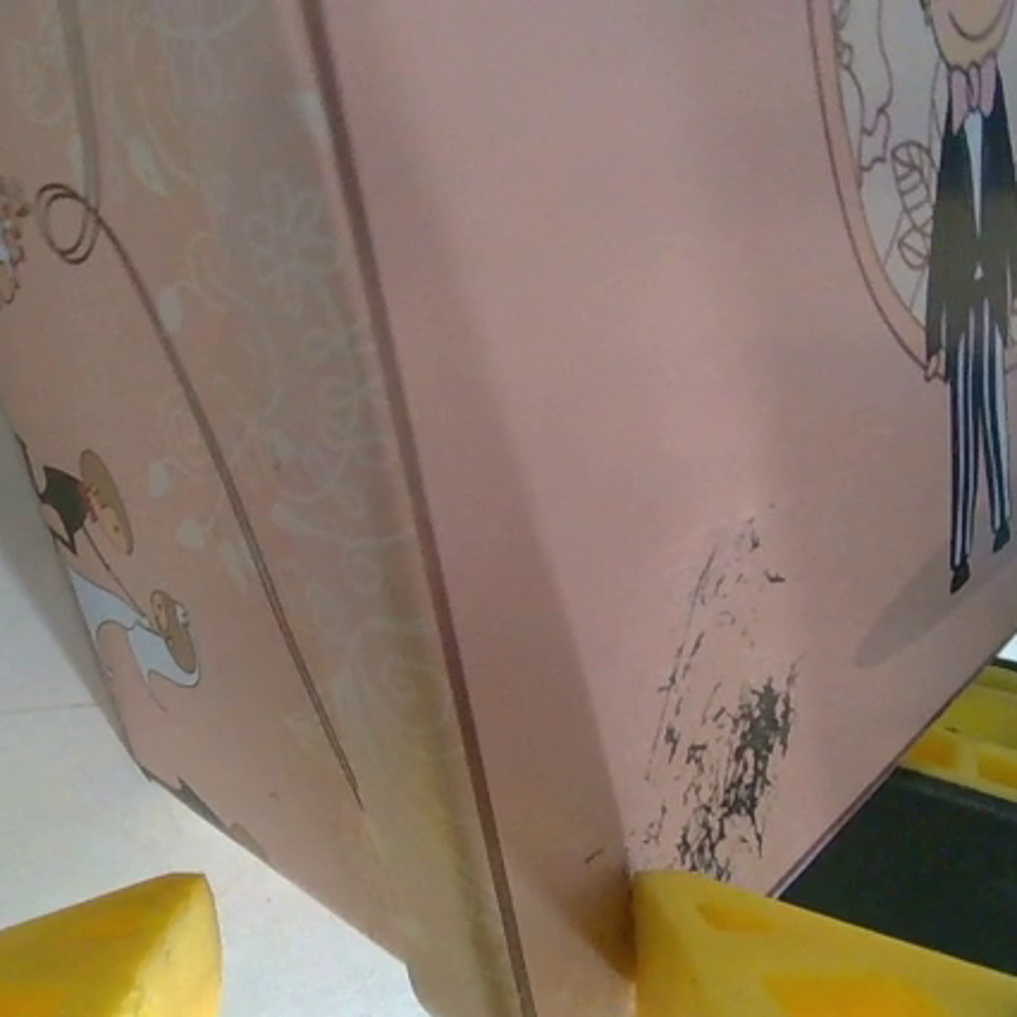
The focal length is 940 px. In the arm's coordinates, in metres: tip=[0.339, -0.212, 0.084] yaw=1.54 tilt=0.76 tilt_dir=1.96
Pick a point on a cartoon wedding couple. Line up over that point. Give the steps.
Cartoon wedding couple: at (1013, 280)
Spot straight below the gripper: (413, 920)
Gap right in the image: about 0.091 m
Gap up in the image: about 0.067 m
Image right, in the arm's axes = (cos(yaw), sin(yaw)) = (cos(1.54), sin(1.54)) = (0.031, 1.000)
Image up, in the arm's axes = (-sin(yaw), cos(yaw)) = (-1.000, 0.031)
Move = gap right * image right + gap up * image up = 0.091 * (0.031, 1.000) + 0.067 * (-1.000, 0.031) = (-0.064, 0.093) m
Goal = tip + move = (0.339, -0.212) + (-0.064, 0.093) = (0.275, -0.119) m
Length of the move = sqrt((-0.064)^2 + 0.093^2) = 0.113 m
Lined up to begin with (within 0.02 m)? 0.113 >= 0.02, so no
